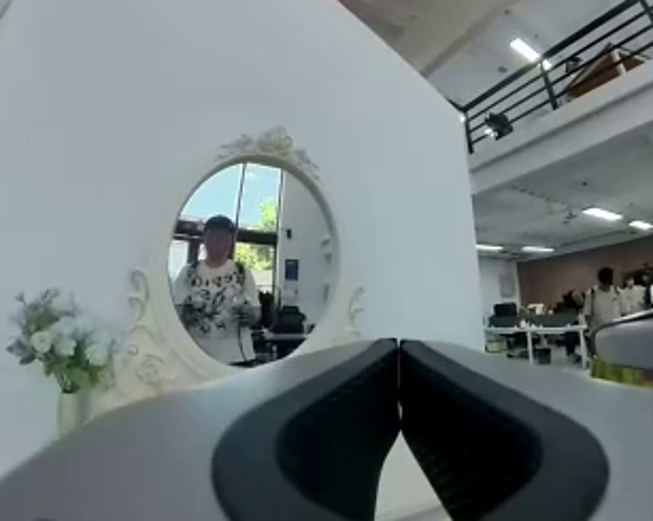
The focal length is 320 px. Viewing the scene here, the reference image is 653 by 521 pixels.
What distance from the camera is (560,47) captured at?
7.155 ft

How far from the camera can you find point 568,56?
2.19m

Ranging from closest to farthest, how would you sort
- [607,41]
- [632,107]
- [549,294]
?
[632,107], [607,41], [549,294]

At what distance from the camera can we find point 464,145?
1.31 meters

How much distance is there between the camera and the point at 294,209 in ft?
3.11

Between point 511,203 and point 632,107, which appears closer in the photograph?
point 632,107

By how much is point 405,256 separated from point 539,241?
516.6cm

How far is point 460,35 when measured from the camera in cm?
337.8

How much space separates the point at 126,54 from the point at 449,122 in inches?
49.84

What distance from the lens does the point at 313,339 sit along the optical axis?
2.947 feet

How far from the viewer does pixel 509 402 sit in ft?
0.23

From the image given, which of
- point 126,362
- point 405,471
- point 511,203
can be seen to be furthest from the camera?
point 511,203

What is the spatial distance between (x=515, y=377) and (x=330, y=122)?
1039mm

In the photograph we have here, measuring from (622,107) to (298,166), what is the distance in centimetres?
267.2

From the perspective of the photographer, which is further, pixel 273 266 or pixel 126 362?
pixel 273 266

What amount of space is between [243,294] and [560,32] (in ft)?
17.67

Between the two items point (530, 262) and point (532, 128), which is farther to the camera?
point (530, 262)

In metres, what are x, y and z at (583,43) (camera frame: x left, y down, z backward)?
(-2.569, -2.136, -2.092)

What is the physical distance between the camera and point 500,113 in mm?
2948

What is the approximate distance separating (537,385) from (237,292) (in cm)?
84.3

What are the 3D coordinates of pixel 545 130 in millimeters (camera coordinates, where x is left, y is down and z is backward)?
(-1967, -1123, -2298)

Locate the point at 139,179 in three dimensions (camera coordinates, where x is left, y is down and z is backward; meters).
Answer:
(0.473, -0.181, -0.763)

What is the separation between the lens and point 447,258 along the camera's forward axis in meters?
1.16
